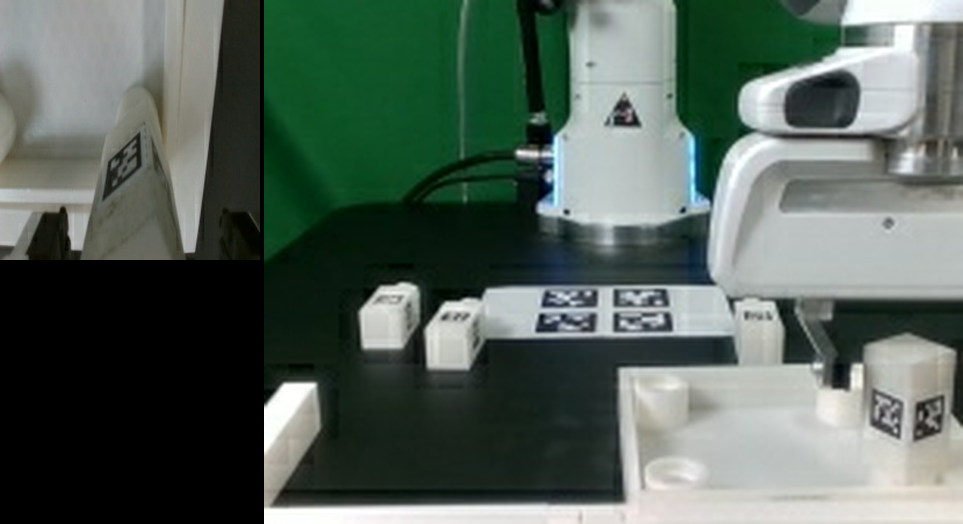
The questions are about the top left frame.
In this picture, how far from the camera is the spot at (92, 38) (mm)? 131
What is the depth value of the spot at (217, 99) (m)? 0.142
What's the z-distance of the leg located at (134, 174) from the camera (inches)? 3.1
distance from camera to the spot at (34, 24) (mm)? 130
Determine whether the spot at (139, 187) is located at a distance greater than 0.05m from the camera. yes
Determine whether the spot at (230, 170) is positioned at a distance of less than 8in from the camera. yes
